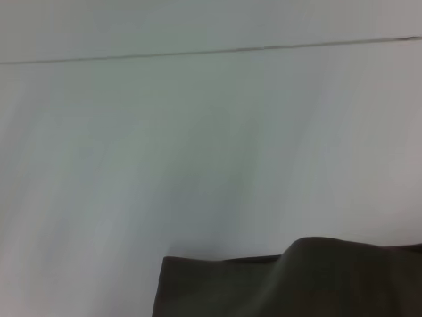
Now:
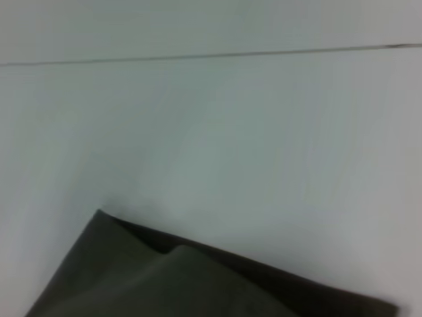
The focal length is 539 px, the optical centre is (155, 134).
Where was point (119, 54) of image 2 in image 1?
[141, 51]
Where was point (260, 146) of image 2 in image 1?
[277, 137]
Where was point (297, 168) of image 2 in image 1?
[312, 157]
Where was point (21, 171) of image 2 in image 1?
[49, 163]
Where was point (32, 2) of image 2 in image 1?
[57, 1]
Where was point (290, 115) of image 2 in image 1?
[306, 107]
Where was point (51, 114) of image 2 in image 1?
[76, 109]
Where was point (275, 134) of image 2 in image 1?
[291, 125]
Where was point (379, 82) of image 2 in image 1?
[392, 74]
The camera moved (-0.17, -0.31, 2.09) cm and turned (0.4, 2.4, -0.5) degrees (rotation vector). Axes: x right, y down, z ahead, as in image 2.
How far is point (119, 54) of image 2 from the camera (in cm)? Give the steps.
In image 1: (141, 51)
Lens distortion: small
Without the rotation = (141, 51) rotated by (-0.4, -2.4, 0.5) degrees = (119, 54)
Disparity in x = 119 - 119 = 0 px, too small to triangulate
Estimated depth ≈ 58.4 cm
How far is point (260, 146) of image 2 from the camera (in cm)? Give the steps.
In image 1: (277, 137)
Lens distortion: small
Without the rotation = (277, 137) rotated by (-0.4, -2.4, 0.5) degrees = (253, 142)
Disparity in x = 253 - 260 = -7 px, too small to triangulate
Estimated depth ≈ 42.3 cm
